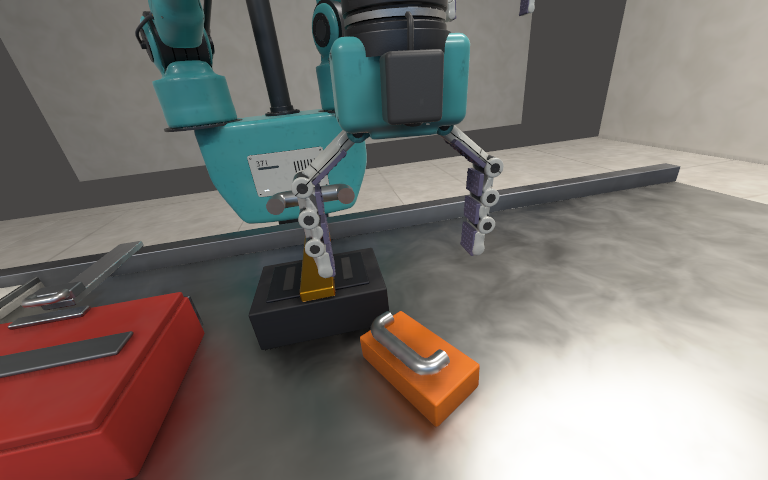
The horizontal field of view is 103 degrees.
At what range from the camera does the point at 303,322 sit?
29.4 centimetres

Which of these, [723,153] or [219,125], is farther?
[723,153]

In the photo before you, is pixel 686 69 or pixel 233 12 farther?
pixel 233 12

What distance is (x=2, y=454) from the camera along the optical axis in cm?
17.8

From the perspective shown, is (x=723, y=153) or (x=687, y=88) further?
(x=687, y=88)

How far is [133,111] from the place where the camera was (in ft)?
18.276

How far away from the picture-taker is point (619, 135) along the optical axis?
15.060ft

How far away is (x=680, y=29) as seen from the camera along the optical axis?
361.4 cm

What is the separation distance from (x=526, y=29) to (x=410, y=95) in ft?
25.996

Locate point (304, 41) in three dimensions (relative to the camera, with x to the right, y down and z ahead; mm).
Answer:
(-1454, -3631, 5612)

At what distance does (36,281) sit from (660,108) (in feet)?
18.627

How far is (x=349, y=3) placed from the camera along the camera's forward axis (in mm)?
170

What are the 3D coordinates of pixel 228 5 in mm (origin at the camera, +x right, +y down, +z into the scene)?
(-2634, -3972, 5196)

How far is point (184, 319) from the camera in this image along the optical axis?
0.965 feet

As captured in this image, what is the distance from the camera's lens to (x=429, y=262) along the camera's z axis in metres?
0.415

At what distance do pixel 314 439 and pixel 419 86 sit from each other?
0.788 feet

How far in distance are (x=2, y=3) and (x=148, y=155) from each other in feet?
8.739

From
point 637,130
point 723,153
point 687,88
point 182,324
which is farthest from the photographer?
point 637,130

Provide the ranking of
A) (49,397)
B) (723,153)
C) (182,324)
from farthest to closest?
(723,153) → (182,324) → (49,397)

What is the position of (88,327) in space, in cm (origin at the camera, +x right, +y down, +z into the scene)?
(-25.4, 7.5, 26.4)

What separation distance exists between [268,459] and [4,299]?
1.507 feet

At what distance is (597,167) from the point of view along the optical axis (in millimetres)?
3557

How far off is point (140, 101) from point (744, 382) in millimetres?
7518
